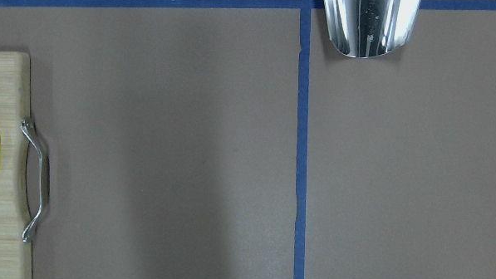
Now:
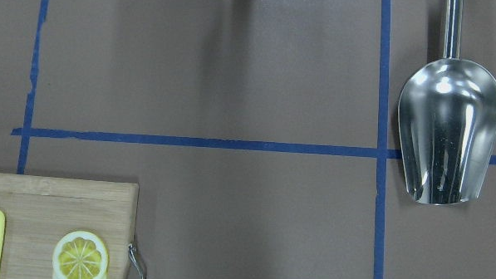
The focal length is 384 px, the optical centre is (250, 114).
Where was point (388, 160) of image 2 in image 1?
[313, 10]
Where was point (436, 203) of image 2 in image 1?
[364, 55]
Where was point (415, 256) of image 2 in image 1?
[342, 116]
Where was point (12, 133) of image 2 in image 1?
out of view
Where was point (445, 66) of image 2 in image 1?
out of view
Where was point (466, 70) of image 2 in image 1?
out of view
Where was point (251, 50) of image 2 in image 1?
out of view
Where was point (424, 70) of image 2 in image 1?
out of view
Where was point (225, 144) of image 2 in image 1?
[126, 3]
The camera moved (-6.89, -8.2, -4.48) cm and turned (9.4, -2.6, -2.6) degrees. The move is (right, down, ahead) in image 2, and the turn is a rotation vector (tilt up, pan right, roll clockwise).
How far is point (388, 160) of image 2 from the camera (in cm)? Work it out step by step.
Same point in image 1: (313, 10)
Lens distortion: small
With the camera's turn undone = (313, 10) rotated by (-9.4, 2.6, 2.6) degrees = (332, 78)
Parallax in y = 78 − 160 = -82 px
Pixels from centre = 78 − 114 = -36 px
Depth = (focal length × move down − pixels from centre × move ahead) / parallax = (384 × (-8.2) − (-36) × (-4.48)) / (-82) = (-3148.8 − 161.28) / (-82) = -3310.08 / (-82) = 40.4 cm
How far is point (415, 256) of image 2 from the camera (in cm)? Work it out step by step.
Same point in image 1: (342, 116)
Lens distortion: small
With the camera's turn undone = (342, 116) rotated by (-9.4, 2.6, 2.6) degrees = (361, 185)
Parallax in y = 185 − 256 = -71 px
Pixels from centre = 185 − 114 = 71 px
Depth = (focal length × move down − pixels from centre × move ahead) / parallax = (384 × (-8.2) − 71 × (-4.48)) / (-71) = (-3148.8 − (-318.08)) / (-71) = -2830.72 / (-71) = 39.9 cm
